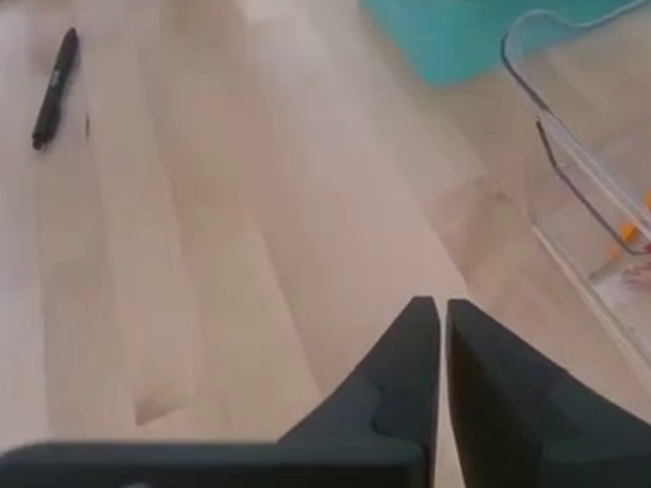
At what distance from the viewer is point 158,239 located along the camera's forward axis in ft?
1.21

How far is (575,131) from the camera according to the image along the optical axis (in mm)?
327

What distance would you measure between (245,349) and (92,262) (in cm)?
12.6

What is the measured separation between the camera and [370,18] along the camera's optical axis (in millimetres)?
434

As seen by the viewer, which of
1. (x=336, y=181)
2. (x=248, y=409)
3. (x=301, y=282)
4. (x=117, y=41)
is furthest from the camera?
(x=117, y=41)

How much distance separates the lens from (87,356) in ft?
1.10

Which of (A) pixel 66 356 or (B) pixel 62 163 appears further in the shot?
(B) pixel 62 163

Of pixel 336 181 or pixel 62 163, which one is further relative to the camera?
pixel 62 163

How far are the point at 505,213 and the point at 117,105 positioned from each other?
307 mm

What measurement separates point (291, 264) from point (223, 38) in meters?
0.23

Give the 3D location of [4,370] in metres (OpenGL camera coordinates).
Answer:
(-0.179, -0.071, -0.346)

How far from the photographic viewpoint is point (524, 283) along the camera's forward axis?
0.937ft

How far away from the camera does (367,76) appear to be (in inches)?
15.71

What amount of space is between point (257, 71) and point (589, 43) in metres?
0.23

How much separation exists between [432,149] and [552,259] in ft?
0.34

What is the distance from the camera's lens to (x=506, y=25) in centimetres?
35.1

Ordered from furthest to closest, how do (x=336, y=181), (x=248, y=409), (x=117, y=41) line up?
(x=117, y=41) > (x=336, y=181) > (x=248, y=409)

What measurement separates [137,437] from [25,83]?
1.128 feet

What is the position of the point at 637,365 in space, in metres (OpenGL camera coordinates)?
(0.143, -0.056, -0.249)

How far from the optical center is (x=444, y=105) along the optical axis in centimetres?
36.6

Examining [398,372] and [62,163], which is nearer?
[398,372]

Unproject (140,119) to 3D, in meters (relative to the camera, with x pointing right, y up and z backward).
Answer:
(-0.134, 0.092, -0.439)

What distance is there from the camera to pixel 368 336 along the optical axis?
29.4 cm
